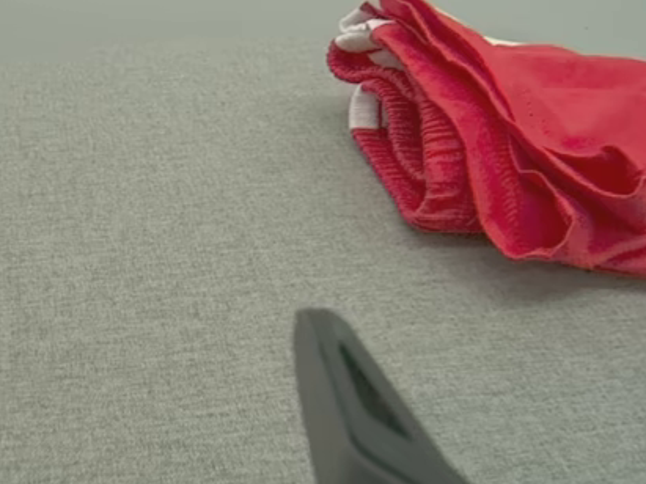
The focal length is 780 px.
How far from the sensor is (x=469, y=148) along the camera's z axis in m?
0.28

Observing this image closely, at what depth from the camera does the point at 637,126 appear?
1.117 ft

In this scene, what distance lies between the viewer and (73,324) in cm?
23.7

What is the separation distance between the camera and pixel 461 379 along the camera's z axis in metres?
0.25

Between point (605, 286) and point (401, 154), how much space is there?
0.279 ft

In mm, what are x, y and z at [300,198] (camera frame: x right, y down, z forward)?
(-9, -17, 315)

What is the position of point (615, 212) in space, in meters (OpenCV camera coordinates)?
(0.086, -0.008, 0.269)

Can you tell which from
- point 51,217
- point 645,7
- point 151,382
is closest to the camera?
point 151,382

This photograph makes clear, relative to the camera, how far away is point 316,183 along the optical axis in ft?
1.07

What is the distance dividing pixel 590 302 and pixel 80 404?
17.3 cm

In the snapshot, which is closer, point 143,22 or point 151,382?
point 151,382

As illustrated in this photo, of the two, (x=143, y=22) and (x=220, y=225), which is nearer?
(x=220, y=225)

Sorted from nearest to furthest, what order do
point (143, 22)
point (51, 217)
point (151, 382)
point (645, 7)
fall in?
point (151, 382)
point (51, 217)
point (143, 22)
point (645, 7)

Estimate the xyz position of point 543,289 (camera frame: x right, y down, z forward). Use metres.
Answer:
(0.071, 0.017, 0.289)

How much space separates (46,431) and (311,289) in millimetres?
103

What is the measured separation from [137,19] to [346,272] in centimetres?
54.0

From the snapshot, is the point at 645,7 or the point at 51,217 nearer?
the point at 51,217

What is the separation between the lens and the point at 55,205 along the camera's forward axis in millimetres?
288

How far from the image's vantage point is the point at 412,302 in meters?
0.27

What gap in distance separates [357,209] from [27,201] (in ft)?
0.42

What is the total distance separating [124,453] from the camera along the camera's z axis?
20.4 centimetres

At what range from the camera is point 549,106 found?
0.31m
